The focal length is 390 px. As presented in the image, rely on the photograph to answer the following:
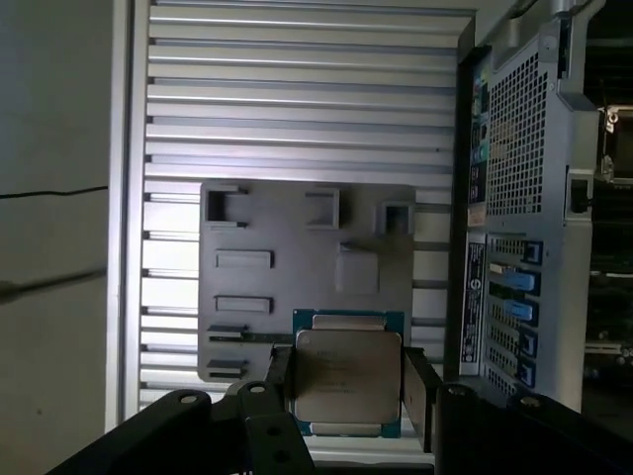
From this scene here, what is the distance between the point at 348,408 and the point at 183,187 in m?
0.31

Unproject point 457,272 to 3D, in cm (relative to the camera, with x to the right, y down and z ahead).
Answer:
(13.9, 3.0, 38.7)

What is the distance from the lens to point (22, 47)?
4.006 feet

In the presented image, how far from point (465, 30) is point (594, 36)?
0.12 metres

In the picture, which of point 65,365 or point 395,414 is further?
point 65,365

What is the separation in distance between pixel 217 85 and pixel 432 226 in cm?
26.3

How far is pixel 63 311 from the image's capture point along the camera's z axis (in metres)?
1.25

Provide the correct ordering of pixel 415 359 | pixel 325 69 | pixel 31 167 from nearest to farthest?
pixel 415 359 < pixel 325 69 < pixel 31 167

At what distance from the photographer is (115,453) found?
0.258ft

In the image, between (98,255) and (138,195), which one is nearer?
(138,195)

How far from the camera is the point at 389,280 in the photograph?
0.40 m

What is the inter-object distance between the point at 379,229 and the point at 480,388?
0.18 meters

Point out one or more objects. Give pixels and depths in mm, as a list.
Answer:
- grey fixture plate [298, 268]: 397 mm
- cpu [348, 374]: 157 mm

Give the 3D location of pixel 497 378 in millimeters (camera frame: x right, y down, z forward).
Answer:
(161, 122, 349)

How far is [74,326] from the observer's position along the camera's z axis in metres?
1.25

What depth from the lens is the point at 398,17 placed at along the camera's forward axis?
15.42 inches

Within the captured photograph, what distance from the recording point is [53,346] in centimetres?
125.4

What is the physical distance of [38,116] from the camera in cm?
123.0
